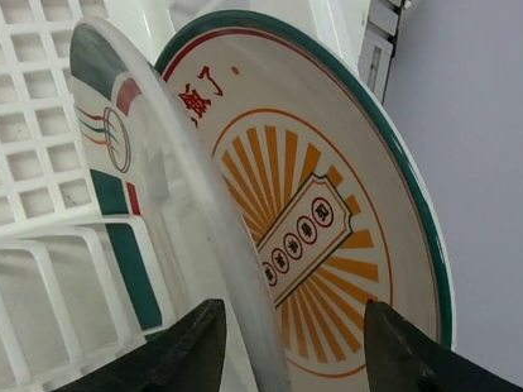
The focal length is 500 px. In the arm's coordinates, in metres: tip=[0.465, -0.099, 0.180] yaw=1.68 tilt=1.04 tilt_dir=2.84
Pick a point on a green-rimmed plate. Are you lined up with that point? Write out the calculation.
Green-rimmed plate: at (310, 153)
Where the gripper would land if lowered straight down: (160, 294)
Error right in the image ≈ 0.023 m
Error up in the image ≈ 0.055 m
Image right, in the arm's axes = (cos(yaw), sin(yaw)) = (cos(1.68), sin(1.68)) = (-0.109, 0.994)
Image up, in the arm's axes = (-sin(yaw), cos(yaw)) = (-0.994, -0.109)
Move = error right × image right + error up × image up = 0.023 × (-0.109, 0.994) + 0.055 × (-0.994, -0.109) = (-0.057, 0.017) m
Target = tip + move = (0.465, -0.099) + (-0.057, 0.017) = (0.408, -0.082) m
Distance to move = √((-0.057)² + 0.017²) = 0.059 m
Lined up (within 0.02 m)? 0.059 ≥ 0.02, so no
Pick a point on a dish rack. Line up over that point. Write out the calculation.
Dish rack: at (12, 305)
Where the gripper would land if lowered straight down: (160, 294)
Error right in the image ≈ -0.064 m
Error up in the image ≈ -0.004 m
Image right, in the arm's axes = (cos(yaw), sin(yaw)) = (cos(1.68), sin(1.68)) = (-0.109, 0.994)
Image up, in the arm's axes = (-sin(yaw), cos(yaw)) = (-0.994, -0.109)
Move = error right × image right + error up × image up = -0.064 × (-0.109, 0.994) + (-0.004) × (-0.994, -0.109) = (0.011, -0.063) m
Target = tip + move = (0.465, -0.099) + (0.011, -0.063) = (0.476, -0.162) m
Distance to move = √(0.011² + (-0.063)²) = 0.064 m
Lined up before the move (within 0.02 m)? 0.064 ≥ 0.02, so no
